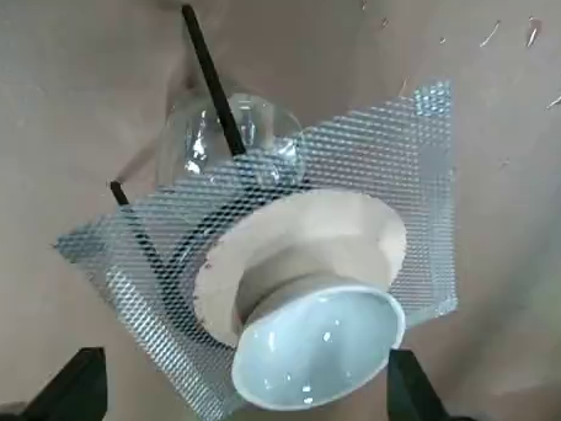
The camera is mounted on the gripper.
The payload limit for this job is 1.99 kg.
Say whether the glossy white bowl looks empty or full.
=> The glossy white bowl looks empty.
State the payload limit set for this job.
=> The payload limit is 1.99 kg.
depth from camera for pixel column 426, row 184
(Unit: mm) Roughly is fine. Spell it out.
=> one hundred sixty-seven millimetres
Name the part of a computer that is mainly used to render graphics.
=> The graphics processing unit, or GPU, is mainly used to render graphics.
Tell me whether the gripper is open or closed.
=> The gripper is open, with its two black fingers well apart.
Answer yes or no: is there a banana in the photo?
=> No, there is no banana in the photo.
